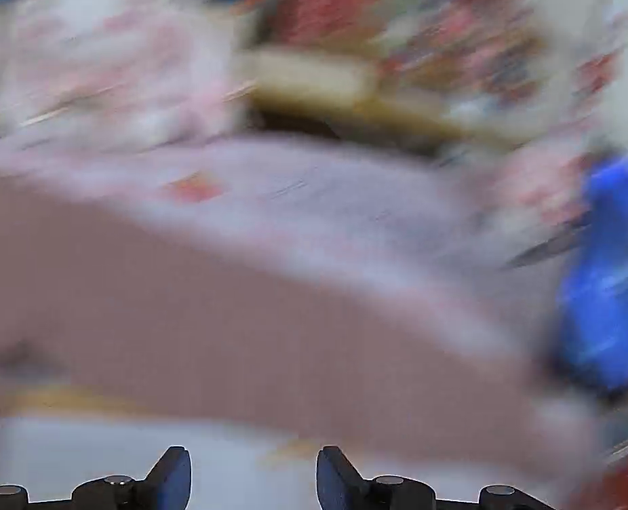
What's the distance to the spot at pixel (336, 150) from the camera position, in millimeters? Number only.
486

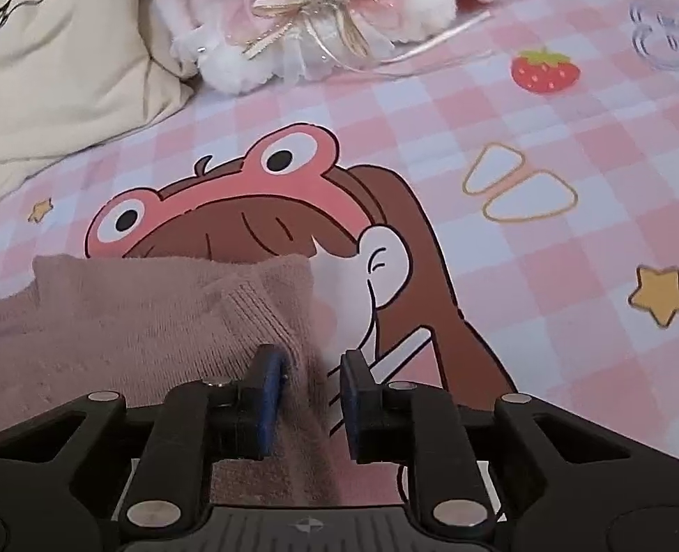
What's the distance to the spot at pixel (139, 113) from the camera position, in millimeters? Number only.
297

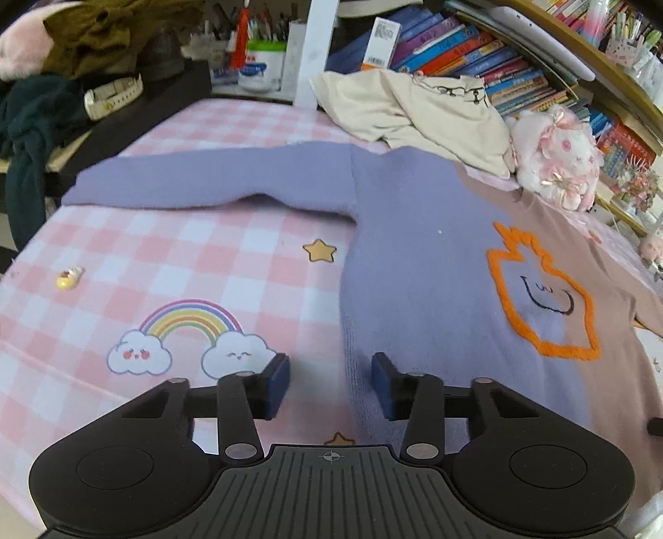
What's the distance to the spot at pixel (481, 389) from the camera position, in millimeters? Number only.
86

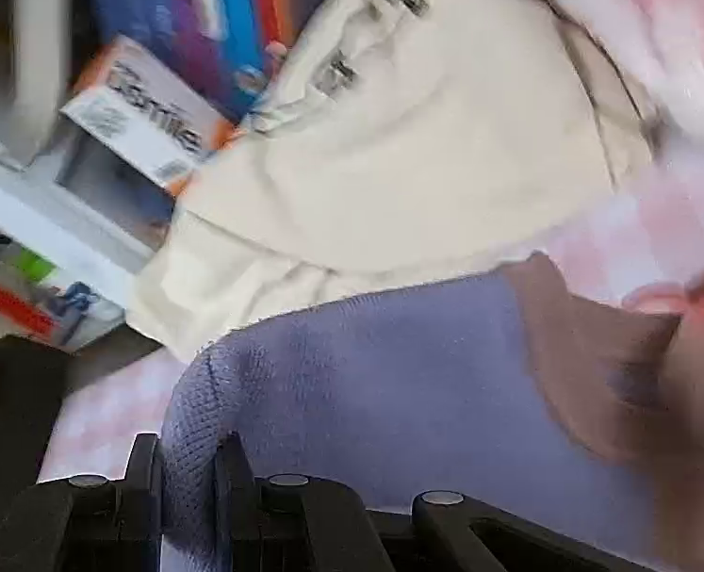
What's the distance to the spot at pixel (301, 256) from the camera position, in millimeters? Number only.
429

